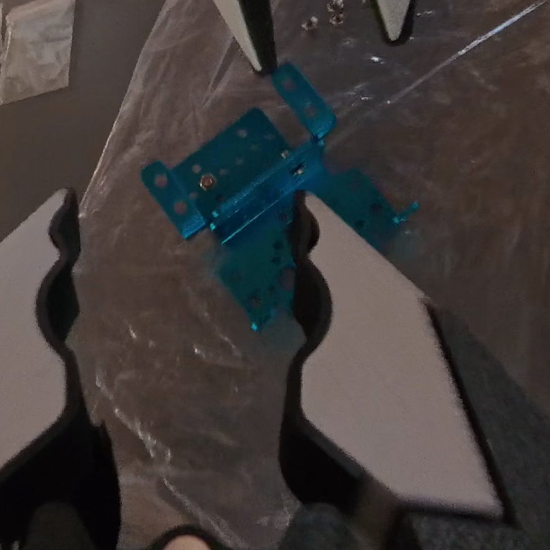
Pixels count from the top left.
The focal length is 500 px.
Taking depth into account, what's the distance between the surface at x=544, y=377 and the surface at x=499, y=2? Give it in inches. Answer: 5.0 inches
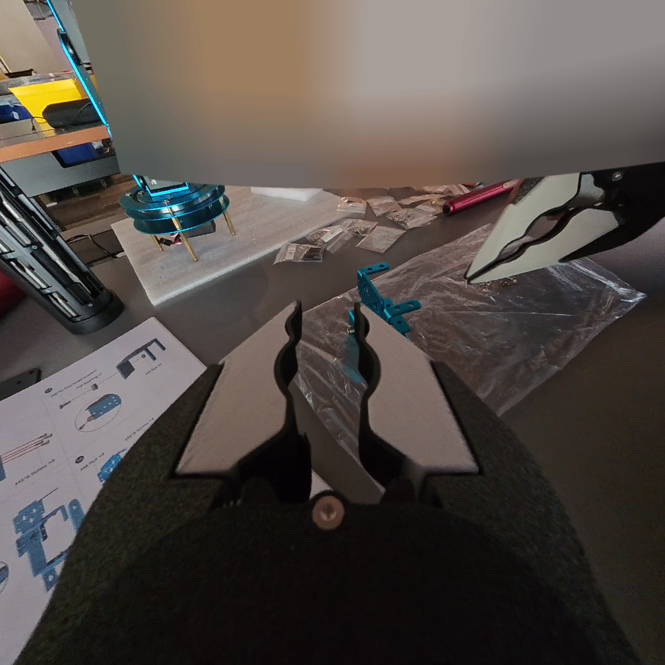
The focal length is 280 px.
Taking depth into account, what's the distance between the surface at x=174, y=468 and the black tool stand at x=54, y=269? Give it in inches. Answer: 11.7 inches
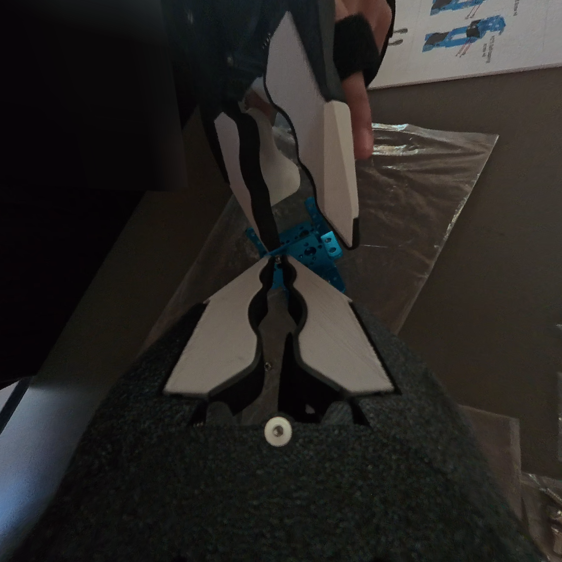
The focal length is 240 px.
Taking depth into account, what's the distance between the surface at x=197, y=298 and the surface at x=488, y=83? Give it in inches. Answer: 10.9 inches
